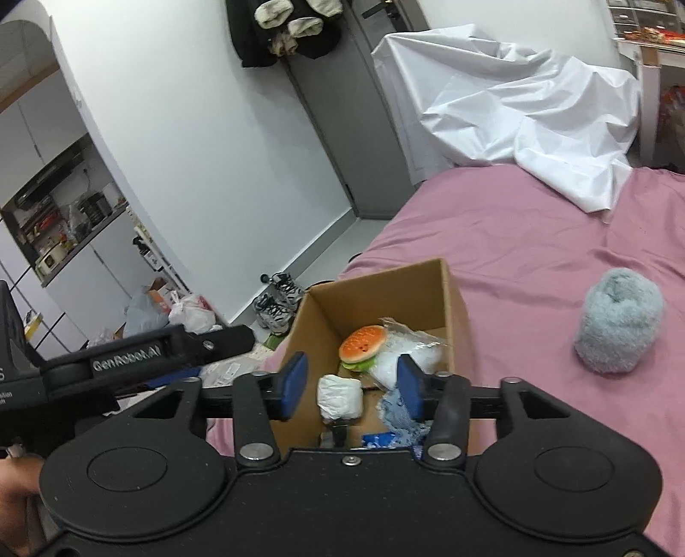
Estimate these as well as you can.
Operator: I want to know how far the spot at (x=309, y=396) is from the camera. Measure in m. Reply in plain English.
Robot: Looks like 0.300 metres.
Operator: I want to know how far the spot at (x=422, y=492) is from the camera. Measure in m. Reply in plain English.
Robot: Looks like 0.046 metres.
Operator: I want to know how far the spot at (x=416, y=289) is from the camera. Measure in m. Reply in plain English.
Robot: Looks like 0.319 metres.
Operator: I want to know how far the spot at (x=340, y=61) is from the camera. Measure in m. Reply in plain English.
Robot: Looks like 1.125 metres.
Operator: I want to know how far the spot at (x=333, y=274) is from the camera. Measure in m. Reply in plain English.
Robot: Looks like 1.435 metres.
Operator: I want to know how far the spot at (x=371, y=544) is from the camera. Measure in m. Reply in plain English.
Robot: Looks like 0.035 metres.
